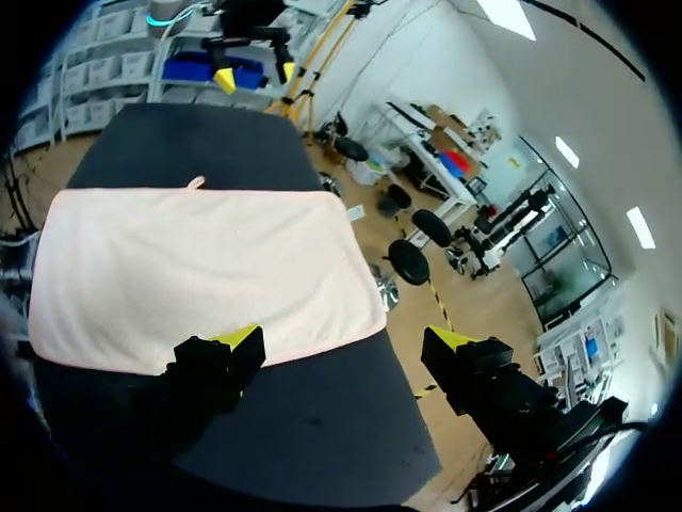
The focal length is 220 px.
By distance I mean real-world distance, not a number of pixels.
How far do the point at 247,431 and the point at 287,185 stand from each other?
50.2 centimetres

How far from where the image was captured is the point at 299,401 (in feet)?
0.874

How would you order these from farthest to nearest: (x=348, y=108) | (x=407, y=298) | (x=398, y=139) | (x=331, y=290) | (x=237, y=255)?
(x=398, y=139) → (x=348, y=108) → (x=407, y=298) → (x=331, y=290) → (x=237, y=255)

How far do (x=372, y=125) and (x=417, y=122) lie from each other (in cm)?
68.1

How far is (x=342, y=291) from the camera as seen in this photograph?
41.1 centimetres

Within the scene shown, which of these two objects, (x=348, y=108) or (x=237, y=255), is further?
(x=348, y=108)

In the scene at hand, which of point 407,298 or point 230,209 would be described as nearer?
point 230,209

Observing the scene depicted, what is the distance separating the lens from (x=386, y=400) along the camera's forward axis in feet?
1.074

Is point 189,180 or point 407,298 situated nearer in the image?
point 189,180

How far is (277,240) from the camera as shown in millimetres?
402

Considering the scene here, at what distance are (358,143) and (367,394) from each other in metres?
1.734

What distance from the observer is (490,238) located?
2.271 meters

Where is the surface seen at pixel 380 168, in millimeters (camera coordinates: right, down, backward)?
(346, -850, -2120)

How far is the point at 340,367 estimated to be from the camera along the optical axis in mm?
328

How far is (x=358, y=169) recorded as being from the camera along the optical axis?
2.076m

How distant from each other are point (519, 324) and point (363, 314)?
3257 mm

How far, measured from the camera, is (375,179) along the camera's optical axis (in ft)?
7.144

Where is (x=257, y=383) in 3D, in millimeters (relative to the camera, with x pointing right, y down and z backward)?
(-122, 179, -253)

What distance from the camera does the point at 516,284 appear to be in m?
3.100

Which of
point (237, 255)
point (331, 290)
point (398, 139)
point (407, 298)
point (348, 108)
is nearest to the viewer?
point (237, 255)

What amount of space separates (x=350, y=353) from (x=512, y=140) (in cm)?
519.4

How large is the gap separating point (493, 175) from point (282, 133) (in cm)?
489.7

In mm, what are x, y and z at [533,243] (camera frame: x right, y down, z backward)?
(3675, -182, -3279)
